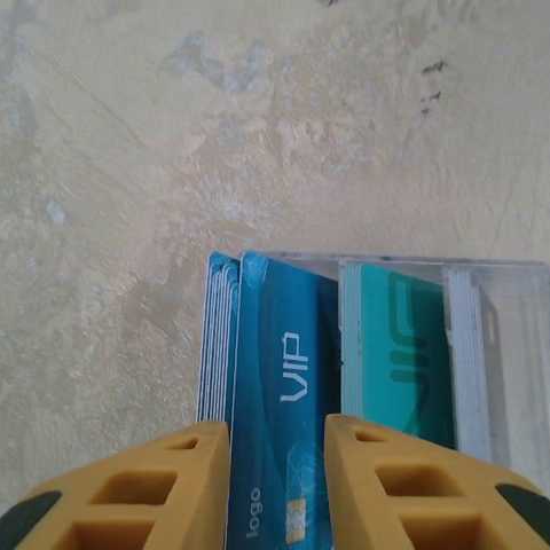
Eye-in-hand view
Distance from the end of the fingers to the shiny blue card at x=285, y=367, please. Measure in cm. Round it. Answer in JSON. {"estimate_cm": 4}
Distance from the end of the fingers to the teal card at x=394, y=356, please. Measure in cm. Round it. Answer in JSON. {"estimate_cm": 6}
